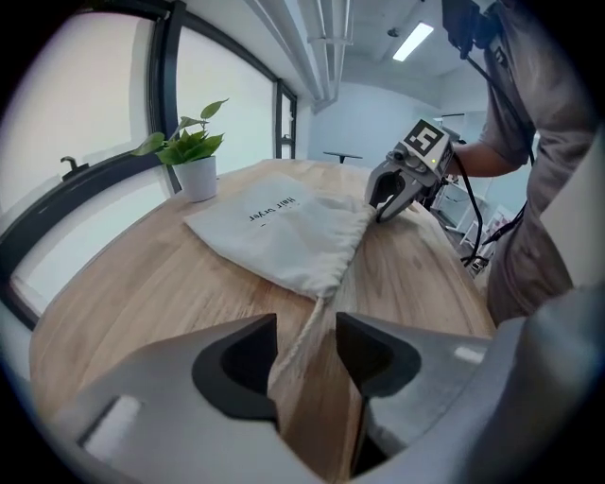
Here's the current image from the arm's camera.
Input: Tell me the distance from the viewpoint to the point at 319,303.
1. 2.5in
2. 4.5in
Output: 2.
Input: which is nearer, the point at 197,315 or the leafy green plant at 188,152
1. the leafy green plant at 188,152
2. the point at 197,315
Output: 2.
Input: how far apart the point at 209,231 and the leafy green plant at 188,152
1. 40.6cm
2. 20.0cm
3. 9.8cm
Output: 2.
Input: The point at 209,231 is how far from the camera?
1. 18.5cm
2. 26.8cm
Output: 1.
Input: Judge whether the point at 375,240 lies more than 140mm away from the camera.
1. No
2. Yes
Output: 2.
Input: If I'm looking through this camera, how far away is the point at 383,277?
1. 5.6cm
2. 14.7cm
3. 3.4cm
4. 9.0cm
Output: 2.
